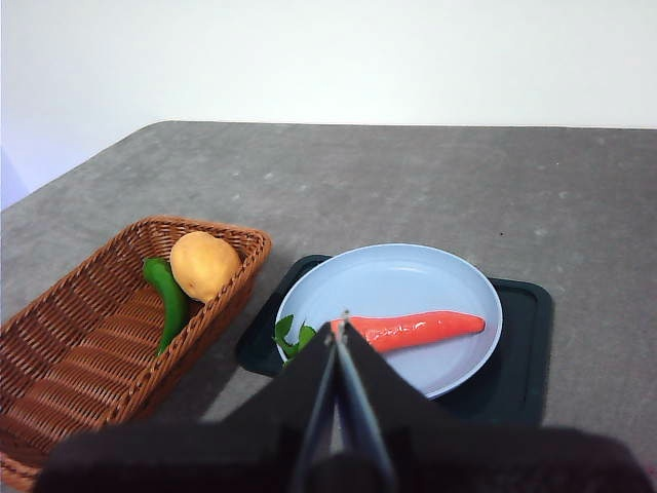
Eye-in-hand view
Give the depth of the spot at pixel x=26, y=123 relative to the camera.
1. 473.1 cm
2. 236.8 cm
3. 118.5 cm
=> 3
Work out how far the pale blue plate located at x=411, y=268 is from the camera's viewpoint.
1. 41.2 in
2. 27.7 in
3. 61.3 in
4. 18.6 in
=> 4
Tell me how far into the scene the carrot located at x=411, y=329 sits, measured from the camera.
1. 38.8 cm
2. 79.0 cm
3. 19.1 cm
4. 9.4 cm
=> 1
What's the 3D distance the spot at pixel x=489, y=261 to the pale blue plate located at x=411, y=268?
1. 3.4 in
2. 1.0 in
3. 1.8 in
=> 1
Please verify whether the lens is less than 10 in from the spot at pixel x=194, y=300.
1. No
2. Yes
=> 1
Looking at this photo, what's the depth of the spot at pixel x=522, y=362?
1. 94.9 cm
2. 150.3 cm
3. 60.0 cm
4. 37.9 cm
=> 4
